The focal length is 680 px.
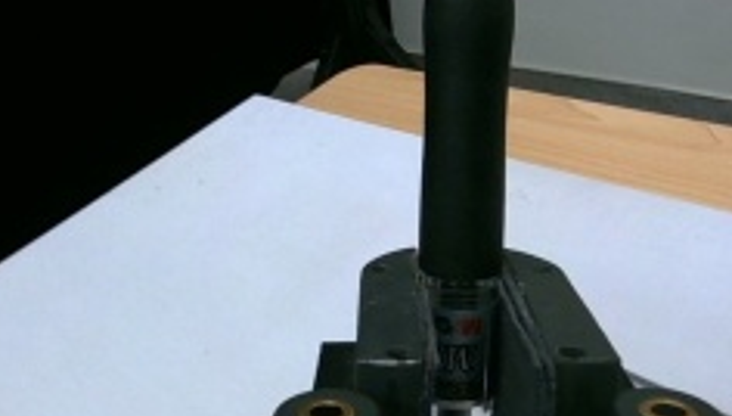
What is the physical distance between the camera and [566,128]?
0.397m

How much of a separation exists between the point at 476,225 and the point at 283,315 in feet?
0.692

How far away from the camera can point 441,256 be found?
0.096 meters

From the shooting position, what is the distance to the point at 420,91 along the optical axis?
18.49 inches

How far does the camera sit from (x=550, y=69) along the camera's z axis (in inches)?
60.94

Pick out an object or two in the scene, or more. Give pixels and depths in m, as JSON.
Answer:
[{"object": "black pen", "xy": [463, 125], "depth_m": 0.093}]

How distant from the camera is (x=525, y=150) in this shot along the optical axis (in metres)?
0.388

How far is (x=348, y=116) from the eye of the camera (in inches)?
18.11

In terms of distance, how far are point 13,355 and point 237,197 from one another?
13.6 centimetres

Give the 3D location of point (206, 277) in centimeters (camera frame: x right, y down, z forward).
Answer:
(-7.7, 3.4, 32.9)

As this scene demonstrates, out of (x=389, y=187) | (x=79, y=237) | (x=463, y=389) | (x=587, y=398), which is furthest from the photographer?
(x=79, y=237)

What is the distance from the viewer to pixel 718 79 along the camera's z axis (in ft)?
4.344

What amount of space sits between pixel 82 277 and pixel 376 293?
30.0 centimetres

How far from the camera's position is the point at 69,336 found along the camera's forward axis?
1.041 feet

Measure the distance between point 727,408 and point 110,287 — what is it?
0.920ft

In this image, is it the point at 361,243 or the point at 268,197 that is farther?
the point at 268,197

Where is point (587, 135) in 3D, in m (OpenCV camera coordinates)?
(0.128, -0.042, 0.388)

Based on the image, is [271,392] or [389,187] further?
[389,187]
